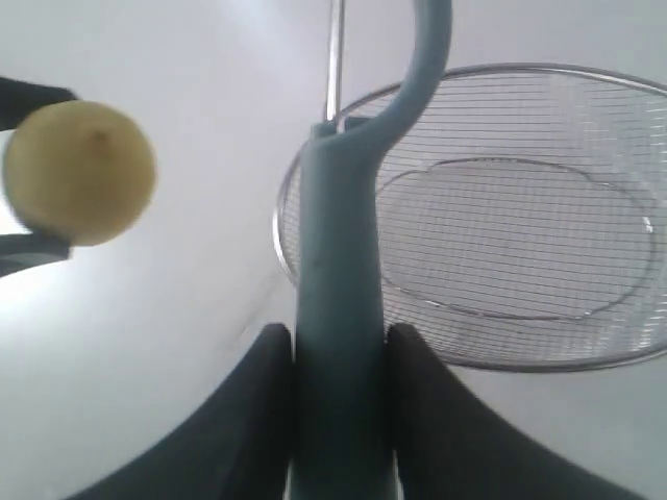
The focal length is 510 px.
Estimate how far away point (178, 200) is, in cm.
54.5
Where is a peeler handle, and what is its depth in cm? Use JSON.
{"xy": [339, 313], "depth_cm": 10.4}
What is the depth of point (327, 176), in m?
0.114
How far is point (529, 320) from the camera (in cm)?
35.4
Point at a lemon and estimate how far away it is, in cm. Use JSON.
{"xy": [78, 172], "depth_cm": 19.6}
